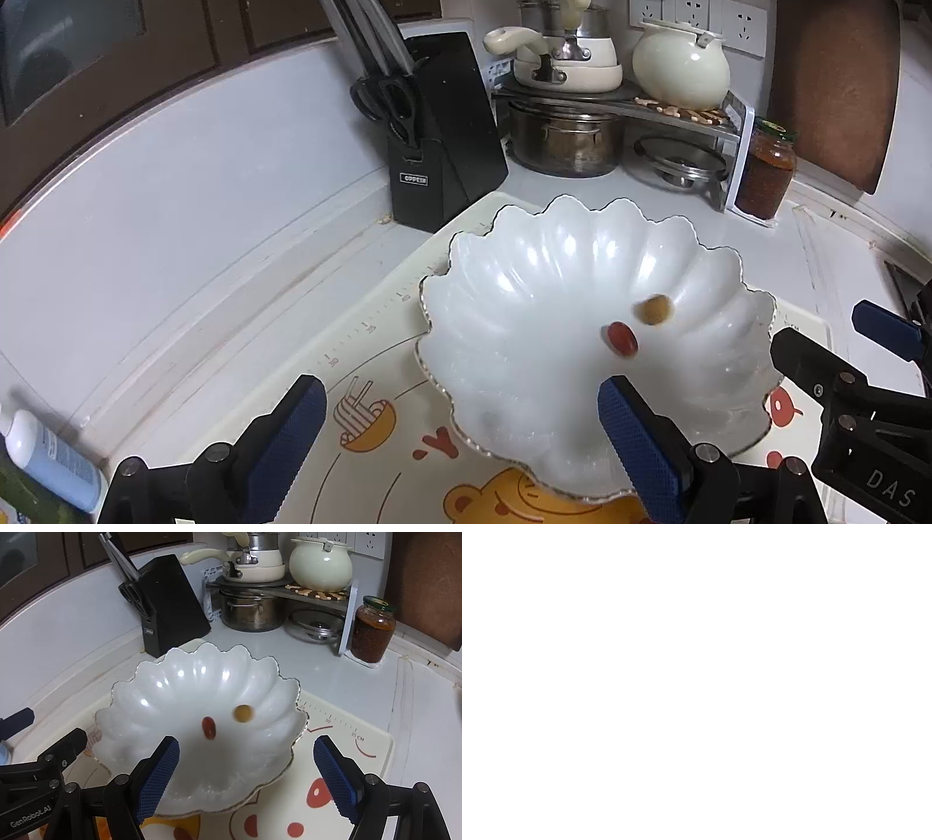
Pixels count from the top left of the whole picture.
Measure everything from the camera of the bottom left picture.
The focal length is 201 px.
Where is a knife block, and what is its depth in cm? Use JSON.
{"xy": [172, 605], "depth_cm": 39.9}
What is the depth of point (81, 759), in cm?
23.7
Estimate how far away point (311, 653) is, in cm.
45.5
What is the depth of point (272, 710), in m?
0.290
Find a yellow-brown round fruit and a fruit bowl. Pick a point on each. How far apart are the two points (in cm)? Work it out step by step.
Yellow-brown round fruit: pixel (243, 713), depth ≈ 30.8 cm
Fruit bowl: pixel (191, 686), depth ≈ 34.4 cm
Gap in the image plane ≈ 10.0 cm
Depth gap = 34.4 − 30.8 = 3.6 cm
Straight-line distance = √(gap in the image plane² + depth gap²) = √(10.0² + 3.6²) = 10.6 cm
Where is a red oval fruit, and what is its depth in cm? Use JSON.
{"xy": [209, 728], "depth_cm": 28.9}
